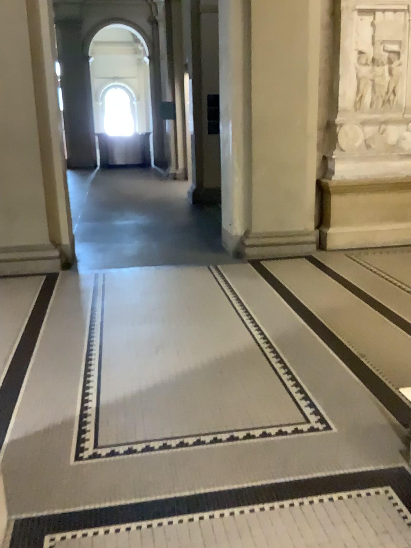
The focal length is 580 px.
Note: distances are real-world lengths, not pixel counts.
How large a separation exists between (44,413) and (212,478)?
104cm

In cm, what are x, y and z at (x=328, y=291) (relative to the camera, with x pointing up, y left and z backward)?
(-15, -104, -487)

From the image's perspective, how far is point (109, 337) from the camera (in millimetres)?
4027

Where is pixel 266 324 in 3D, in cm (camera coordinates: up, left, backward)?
(-36, -44, -420)

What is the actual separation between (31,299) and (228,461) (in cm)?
295

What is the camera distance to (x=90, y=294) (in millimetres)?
4989

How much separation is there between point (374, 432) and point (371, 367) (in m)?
0.74

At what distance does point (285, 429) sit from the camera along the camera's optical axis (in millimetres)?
2815

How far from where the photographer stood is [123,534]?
84.8 inches

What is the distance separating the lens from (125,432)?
9.31 feet

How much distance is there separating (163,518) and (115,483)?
314mm

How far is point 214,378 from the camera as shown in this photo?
3.38m

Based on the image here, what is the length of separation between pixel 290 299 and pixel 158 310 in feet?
3.53

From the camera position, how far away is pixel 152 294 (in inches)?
193

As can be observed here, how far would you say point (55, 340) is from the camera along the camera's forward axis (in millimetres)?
4018

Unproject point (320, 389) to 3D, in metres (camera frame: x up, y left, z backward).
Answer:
(-0.64, -0.63, -3.21)

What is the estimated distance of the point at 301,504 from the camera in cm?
228
